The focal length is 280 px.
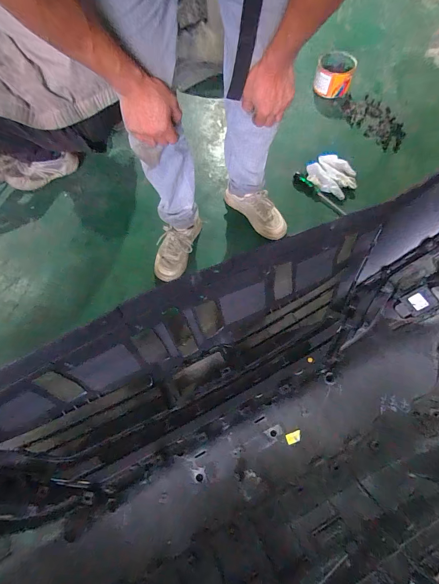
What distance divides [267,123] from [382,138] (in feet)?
2.71

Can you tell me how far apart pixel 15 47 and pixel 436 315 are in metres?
1.28

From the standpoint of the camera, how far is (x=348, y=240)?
0.75 m

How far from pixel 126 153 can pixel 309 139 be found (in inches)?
32.95

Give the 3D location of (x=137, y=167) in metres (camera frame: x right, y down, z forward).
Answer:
(-0.325, -0.498, 1.106)

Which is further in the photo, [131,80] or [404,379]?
[404,379]

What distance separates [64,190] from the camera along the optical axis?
1064 mm

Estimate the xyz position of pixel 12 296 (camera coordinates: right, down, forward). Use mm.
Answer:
(-684, 16, 917)

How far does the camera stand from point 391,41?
142.3 centimetres

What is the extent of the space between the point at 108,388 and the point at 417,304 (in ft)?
2.73

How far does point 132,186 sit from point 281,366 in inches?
34.01

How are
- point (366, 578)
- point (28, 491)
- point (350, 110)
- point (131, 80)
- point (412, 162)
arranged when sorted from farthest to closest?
1. point (350, 110)
2. point (412, 162)
3. point (28, 491)
4. point (366, 578)
5. point (131, 80)

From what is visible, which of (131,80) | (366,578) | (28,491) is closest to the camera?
(131,80)

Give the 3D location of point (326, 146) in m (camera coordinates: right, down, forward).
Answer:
(0.490, -0.672, 1.277)

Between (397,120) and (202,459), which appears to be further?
(397,120)

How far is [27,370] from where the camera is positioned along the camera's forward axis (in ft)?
1.88

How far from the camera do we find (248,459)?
73.6 centimetres

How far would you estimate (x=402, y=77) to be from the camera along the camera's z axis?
1.34 meters

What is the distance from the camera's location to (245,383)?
0.79m

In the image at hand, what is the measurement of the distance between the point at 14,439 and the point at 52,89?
90.2 centimetres

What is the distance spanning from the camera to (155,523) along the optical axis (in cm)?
69.1

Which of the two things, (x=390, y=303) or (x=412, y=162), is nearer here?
(x=390, y=303)

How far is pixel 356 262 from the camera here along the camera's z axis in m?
0.81
